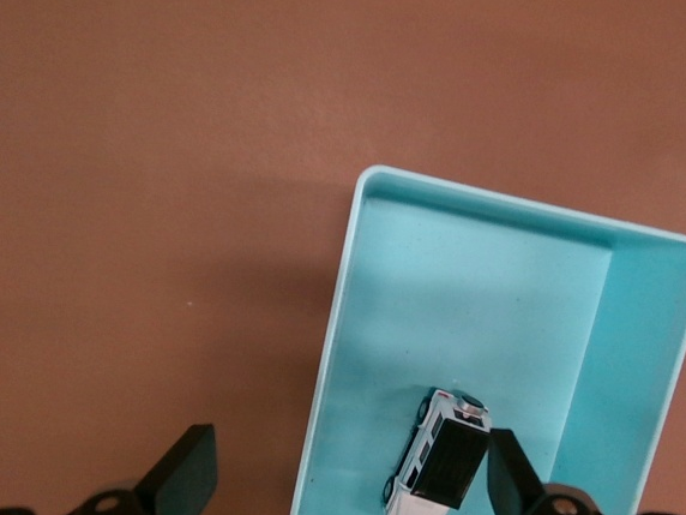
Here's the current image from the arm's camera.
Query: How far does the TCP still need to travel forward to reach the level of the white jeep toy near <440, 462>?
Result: 7.1 in
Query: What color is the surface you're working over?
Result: The surface is a plain reddish brown.
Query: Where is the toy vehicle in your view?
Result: The toy vehicle is inside the bin, next to one of your gripper fingers.
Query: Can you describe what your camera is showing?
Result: A light blue bin holding a white toy vehicle with a black roof sits on a brown surface, with two dark gripper fingers at the bottom edge.
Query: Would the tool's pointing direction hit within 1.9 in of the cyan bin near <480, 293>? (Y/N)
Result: N
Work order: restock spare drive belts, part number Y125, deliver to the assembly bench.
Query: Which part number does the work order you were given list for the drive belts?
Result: The work order lists part number Y125.
